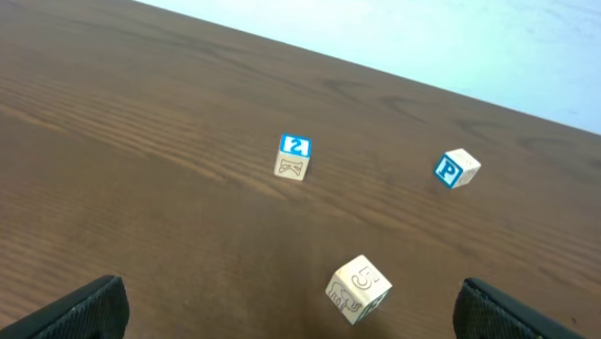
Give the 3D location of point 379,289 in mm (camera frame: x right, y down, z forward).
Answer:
(52, 80, 239)

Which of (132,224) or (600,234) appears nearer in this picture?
(132,224)

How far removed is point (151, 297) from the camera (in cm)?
23.2

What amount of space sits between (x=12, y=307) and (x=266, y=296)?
0.511 ft

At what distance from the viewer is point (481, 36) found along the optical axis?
560mm

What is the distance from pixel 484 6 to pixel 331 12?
22.7 centimetres

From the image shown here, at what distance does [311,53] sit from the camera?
580 millimetres

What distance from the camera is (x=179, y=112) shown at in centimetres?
39.0

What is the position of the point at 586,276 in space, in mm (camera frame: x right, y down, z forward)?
(266, 100, 340)

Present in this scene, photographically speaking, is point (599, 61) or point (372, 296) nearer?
point (372, 296)

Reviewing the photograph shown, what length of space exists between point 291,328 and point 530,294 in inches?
8.40

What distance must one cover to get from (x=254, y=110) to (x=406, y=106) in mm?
226

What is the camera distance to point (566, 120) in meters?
0.61

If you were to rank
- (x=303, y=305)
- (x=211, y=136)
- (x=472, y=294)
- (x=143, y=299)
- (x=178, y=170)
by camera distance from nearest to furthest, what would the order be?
(x=472, y=294) → (x=143, y=299) → (x=303, y=305) → (x=178, y=170) → (x=211, y=136)

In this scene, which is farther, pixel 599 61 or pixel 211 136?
pixel 599 61

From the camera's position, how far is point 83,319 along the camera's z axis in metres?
0.07

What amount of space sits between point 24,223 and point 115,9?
0.43 meters

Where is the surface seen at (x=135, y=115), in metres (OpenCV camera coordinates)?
(-0.173, -0.056, 0.368)

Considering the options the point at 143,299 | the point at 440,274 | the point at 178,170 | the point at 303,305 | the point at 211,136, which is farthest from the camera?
the point at 211,136

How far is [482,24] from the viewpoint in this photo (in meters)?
0.55

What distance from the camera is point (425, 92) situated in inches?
22.18

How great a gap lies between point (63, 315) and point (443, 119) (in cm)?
51.7

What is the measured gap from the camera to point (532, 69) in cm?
57.4
